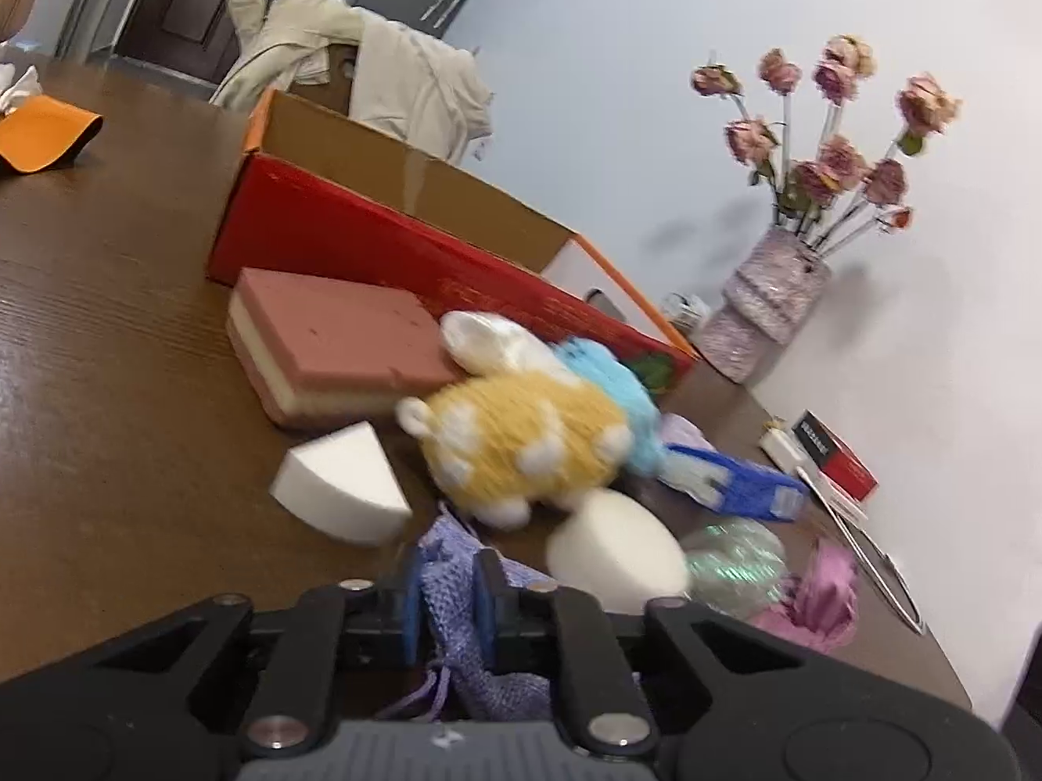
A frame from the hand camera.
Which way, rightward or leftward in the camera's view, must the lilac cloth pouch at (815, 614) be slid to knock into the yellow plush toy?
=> Leftward.
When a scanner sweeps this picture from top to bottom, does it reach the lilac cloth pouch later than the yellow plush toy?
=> Yes.
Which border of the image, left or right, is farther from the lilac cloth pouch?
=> Left.
